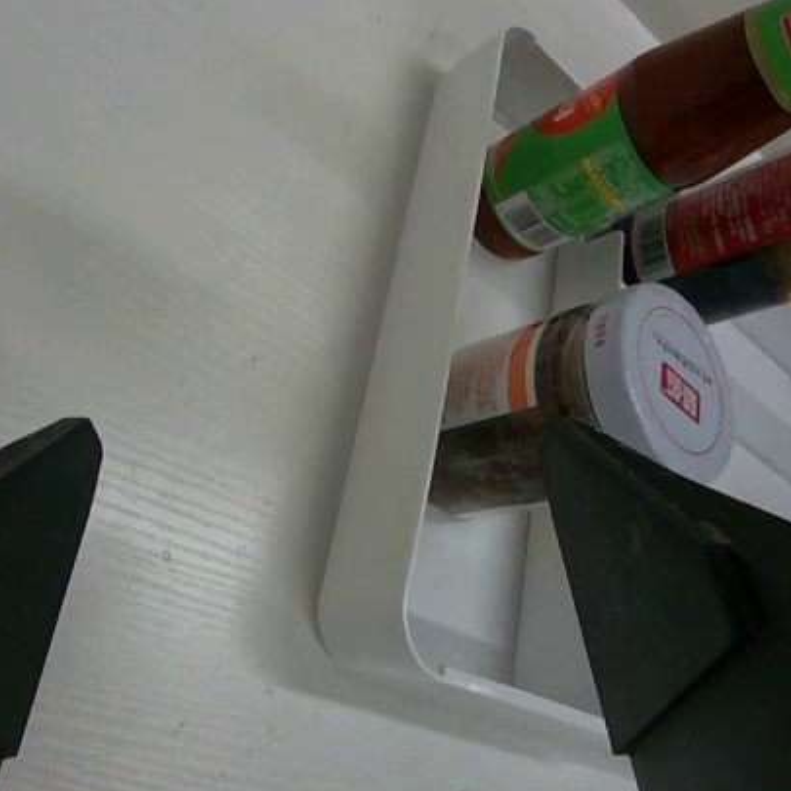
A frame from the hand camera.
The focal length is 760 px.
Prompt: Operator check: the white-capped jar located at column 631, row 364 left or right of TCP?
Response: Right

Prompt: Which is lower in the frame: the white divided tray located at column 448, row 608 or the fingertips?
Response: The white divided tray located at column 448, row 608

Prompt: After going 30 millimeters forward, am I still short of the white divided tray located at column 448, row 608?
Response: No

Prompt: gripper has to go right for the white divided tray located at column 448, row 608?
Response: Yes

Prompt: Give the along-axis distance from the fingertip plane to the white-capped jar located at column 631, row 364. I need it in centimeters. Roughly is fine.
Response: Around 5 centimeters

